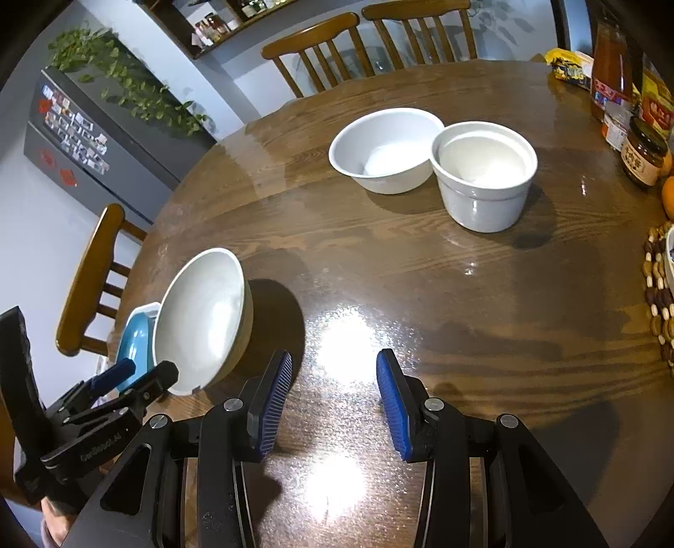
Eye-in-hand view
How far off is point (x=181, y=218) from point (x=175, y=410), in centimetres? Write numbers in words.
thirty-six centimetres
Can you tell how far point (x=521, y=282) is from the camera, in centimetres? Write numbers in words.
fifteen centimetres
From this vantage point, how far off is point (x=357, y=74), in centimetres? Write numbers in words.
eighty-five centimetres
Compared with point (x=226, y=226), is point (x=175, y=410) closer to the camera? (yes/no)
yes
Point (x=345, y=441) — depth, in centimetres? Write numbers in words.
sixteen centimetres
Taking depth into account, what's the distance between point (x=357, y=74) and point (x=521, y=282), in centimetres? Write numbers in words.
one hundred sixteen centimetres
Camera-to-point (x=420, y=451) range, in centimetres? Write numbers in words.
six centimetres
